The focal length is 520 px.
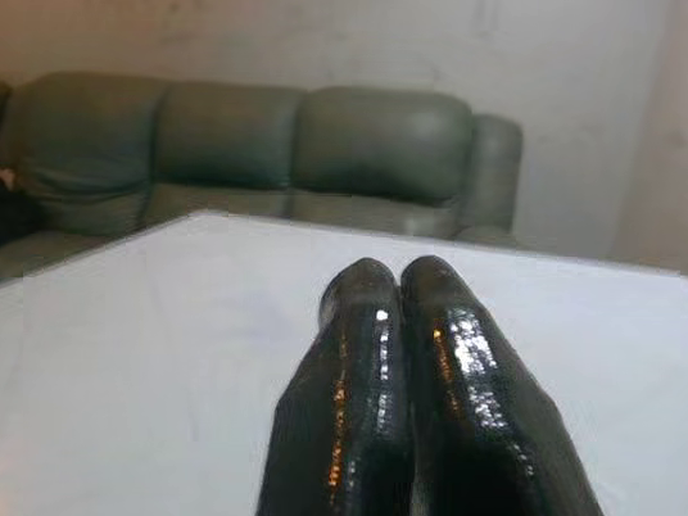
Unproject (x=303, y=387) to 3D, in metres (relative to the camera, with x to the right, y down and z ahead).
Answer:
(-0.005, 0.016, 0.068)

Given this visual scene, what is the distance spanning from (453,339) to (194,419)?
0.326 metres

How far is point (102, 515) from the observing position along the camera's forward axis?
274 mm

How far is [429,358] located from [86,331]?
46.4 centimetres

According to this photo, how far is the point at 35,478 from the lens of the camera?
0.968 ft

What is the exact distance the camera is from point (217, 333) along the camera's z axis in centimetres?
48.2

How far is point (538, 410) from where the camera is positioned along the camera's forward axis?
0.064m

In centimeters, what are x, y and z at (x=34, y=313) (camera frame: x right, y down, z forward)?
(-28.7, 5.2, 49.0)

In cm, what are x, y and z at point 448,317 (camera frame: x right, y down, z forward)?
(1.5, 0.8, 7.4)

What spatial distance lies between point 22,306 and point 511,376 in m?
0.546

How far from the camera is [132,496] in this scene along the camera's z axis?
11.36 inches

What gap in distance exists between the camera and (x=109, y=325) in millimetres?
479

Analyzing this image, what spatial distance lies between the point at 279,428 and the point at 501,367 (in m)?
0.029

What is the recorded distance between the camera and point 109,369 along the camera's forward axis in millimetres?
410

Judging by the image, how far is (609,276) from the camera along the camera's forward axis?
815 mm

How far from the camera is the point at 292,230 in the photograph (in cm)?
86.8
